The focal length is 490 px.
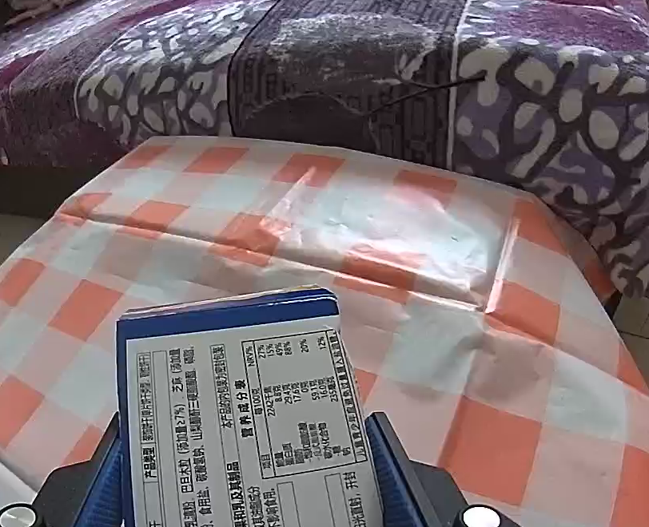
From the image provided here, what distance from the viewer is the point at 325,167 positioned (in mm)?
486

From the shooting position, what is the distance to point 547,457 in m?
0.254

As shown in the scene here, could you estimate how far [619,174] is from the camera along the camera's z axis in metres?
0.406

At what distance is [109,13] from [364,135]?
35.67 inches

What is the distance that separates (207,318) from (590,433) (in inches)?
10.08

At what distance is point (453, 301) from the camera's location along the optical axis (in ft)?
1.108

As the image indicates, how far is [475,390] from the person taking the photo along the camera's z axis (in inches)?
11.42

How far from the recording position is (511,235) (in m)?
0.395

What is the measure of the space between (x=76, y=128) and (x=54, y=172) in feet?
0.660

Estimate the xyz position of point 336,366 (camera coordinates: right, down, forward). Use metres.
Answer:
(0.003, 0.024, 0.112)

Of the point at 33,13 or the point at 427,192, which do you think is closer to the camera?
the point at 427,192

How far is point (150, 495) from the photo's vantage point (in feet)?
0.283

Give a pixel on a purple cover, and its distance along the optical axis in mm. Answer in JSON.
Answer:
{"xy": [373, 38], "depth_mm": 500}

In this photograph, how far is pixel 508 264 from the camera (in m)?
0.369

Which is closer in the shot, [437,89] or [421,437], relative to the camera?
[421,437]

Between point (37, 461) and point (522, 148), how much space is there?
50.3 cm

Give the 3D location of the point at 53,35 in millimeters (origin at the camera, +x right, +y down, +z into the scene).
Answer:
(-663, -604, 1024)

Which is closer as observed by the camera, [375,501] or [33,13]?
[375,501]
